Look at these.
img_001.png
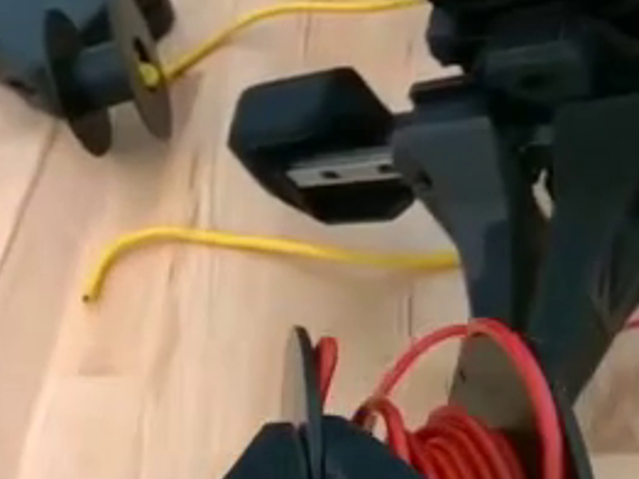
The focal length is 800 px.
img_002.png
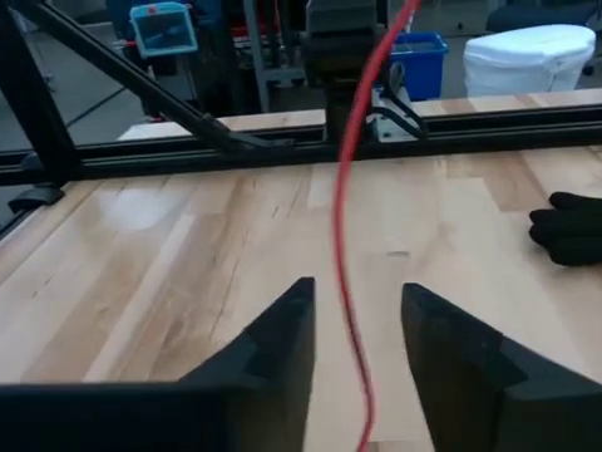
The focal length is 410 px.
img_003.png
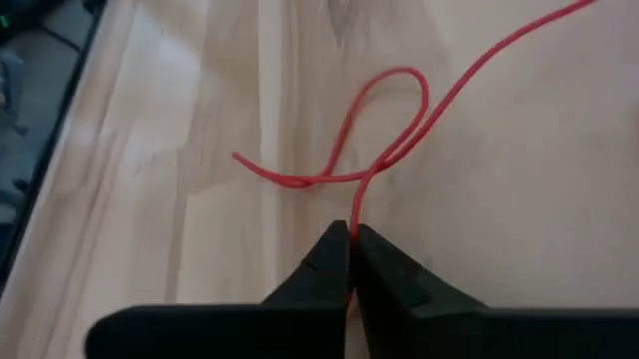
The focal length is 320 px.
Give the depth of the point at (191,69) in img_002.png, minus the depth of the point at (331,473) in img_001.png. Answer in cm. 218.5 centimetres
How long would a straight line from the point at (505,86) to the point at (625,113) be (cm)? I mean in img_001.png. 3.3 centimetres
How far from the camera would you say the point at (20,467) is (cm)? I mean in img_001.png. 27.8 centimetres
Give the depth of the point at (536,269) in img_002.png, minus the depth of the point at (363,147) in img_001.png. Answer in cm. 4.6 centimetres
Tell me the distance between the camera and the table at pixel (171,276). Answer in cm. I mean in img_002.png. 34.1 centimetres
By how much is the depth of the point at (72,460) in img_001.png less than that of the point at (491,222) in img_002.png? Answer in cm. 6.8 centimetres
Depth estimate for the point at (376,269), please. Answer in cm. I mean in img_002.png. 31.5 centimetres
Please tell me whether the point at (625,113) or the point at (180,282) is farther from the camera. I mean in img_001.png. the point at (180,282)
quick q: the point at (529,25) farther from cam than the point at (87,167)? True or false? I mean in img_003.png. false
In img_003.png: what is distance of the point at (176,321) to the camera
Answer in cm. 3.5 centimetres
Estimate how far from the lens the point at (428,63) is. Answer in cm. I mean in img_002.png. 167.4 centimetres
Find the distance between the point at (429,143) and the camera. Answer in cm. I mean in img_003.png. 11.4 centimetres
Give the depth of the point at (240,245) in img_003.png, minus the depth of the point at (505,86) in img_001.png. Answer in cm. -7.8 centimetres
